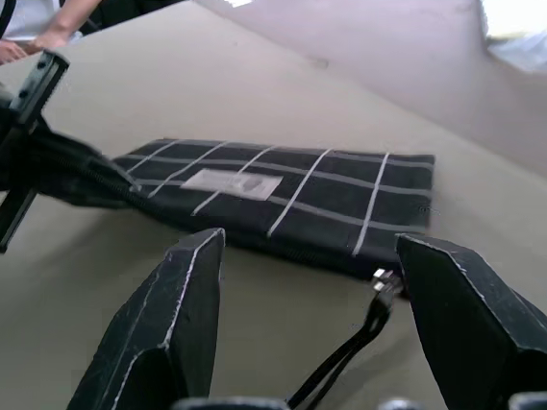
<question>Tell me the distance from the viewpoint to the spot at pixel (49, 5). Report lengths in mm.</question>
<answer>It's about 953 mm away.</answer>
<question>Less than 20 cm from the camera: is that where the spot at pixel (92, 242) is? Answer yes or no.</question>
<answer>No.</answer>
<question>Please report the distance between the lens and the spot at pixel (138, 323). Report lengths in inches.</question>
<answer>The spot at pixel (138, 323) sits about 2.4 in away.</answer>
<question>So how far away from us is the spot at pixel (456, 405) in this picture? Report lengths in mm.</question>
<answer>Depth: 70 mm.</answer>
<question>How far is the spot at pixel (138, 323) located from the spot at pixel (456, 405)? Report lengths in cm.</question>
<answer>It's about 6.0 cm.</answer>
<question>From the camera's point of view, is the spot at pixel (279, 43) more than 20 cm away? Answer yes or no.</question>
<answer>Yes.</answer>
